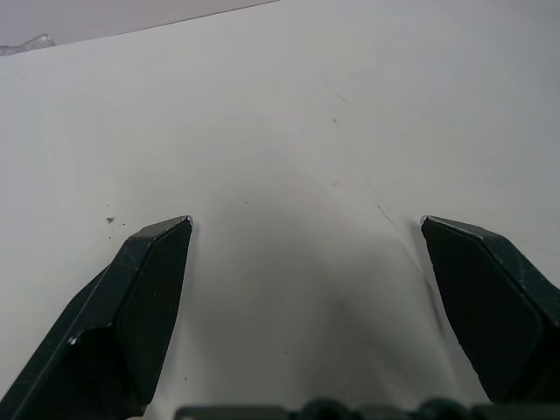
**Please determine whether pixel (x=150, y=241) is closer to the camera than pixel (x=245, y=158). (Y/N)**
Y

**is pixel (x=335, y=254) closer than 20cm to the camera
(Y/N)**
Y

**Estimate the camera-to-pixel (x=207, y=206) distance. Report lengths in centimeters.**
11.9cm

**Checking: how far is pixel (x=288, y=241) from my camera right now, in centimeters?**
11.1cm

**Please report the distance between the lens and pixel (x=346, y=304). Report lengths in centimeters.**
9.9cm

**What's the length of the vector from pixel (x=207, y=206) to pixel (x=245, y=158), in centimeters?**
2.6cm

